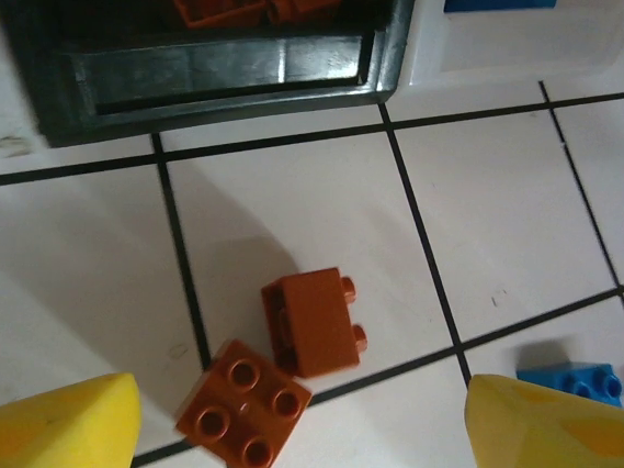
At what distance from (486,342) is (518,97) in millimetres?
127

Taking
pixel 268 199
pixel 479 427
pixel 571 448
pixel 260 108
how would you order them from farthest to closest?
pixel 268 199 → pixel 260 108 → pixel 479 427 → pixel 571 448

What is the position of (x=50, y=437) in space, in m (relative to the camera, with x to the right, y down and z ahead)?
(-0.040, 0.031, 0.063)

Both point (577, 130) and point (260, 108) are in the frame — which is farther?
point (577, 130)

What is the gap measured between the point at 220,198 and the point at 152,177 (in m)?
0.026

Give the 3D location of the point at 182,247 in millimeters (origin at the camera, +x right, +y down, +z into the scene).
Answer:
(-47, 5, 155)

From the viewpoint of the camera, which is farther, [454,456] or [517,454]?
[454,456]

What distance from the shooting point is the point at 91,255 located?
14.5cm

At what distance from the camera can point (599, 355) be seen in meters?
0.204

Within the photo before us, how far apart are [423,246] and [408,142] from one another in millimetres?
48

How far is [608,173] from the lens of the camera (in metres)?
0.235

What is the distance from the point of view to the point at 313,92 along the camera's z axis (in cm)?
14.9

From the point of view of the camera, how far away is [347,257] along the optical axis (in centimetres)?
17.5

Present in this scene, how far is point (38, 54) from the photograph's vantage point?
0.107 meters

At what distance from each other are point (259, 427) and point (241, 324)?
0.038m

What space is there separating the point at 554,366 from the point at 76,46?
21.5cm

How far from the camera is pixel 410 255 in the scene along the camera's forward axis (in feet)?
0.605

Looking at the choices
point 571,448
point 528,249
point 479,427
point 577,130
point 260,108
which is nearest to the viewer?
point 571,448

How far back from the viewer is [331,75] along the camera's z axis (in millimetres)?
149

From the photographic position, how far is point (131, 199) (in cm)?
15.3

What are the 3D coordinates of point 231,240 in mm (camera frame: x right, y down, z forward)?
(-30, 2, 162)

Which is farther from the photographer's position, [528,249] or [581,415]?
[528,249]

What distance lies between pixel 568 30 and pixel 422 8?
0.268 ft
